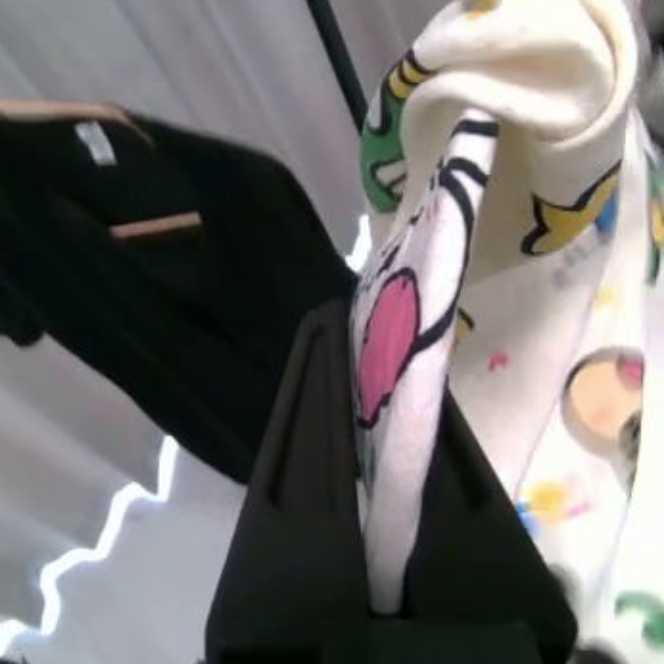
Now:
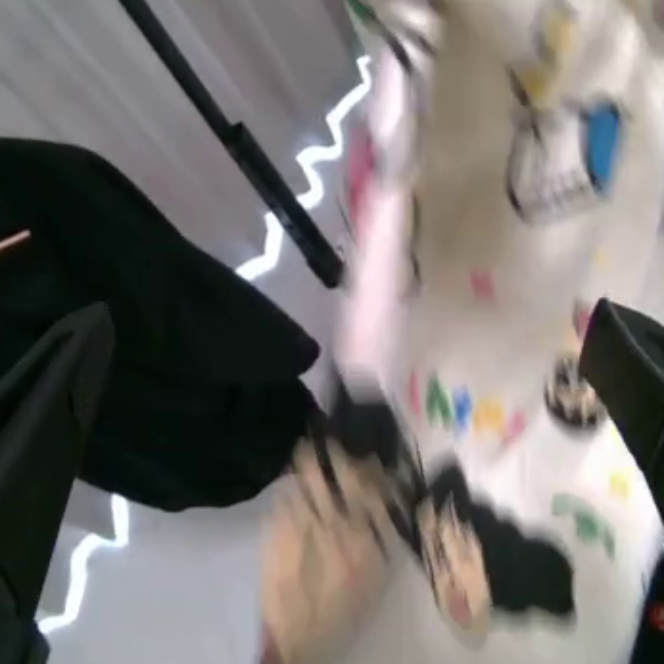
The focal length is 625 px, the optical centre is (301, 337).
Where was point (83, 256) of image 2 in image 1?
[237, 243]
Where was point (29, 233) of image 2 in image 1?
[199, 217]
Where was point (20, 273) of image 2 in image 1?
[177, 248]
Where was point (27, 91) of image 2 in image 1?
[175, 68]
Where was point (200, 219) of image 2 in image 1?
hidden
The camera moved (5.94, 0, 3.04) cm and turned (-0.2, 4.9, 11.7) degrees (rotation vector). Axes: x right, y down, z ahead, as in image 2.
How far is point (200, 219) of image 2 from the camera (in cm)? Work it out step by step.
Match in image 1: hidden, so can't triangulate
Depth ≈ 162.5 cm
